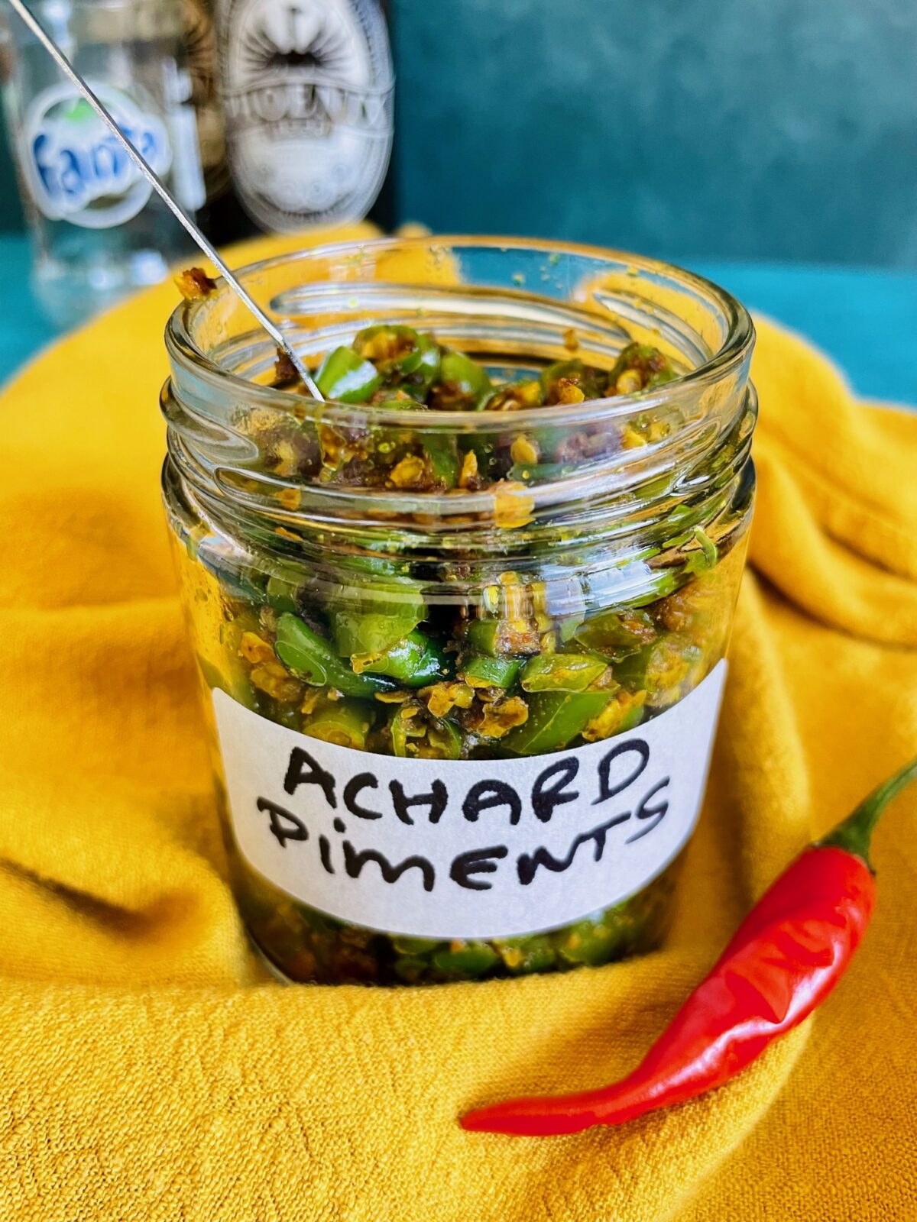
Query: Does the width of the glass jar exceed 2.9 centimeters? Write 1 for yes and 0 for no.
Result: 1
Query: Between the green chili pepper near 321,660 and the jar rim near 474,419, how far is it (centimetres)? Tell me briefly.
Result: approx 3.4 centimeters
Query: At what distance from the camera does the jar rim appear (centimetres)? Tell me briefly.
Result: Close to 17.6 centimeters.
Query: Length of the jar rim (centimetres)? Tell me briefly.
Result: I'd say 6.8 centimeters.
